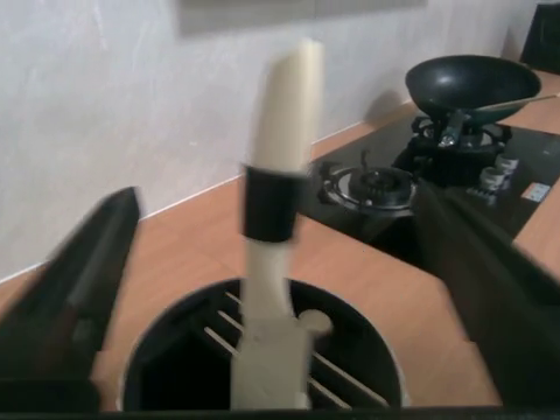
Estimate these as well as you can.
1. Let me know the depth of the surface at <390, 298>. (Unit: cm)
~47.9 centimetres
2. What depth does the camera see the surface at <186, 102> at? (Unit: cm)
~61.5 centimetres
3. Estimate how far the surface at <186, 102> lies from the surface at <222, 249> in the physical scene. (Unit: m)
~0.253 metres
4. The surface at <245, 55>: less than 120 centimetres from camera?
Yes
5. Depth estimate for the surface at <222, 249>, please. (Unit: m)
~0.555 metres
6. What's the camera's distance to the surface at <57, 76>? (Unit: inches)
~17.7 inches
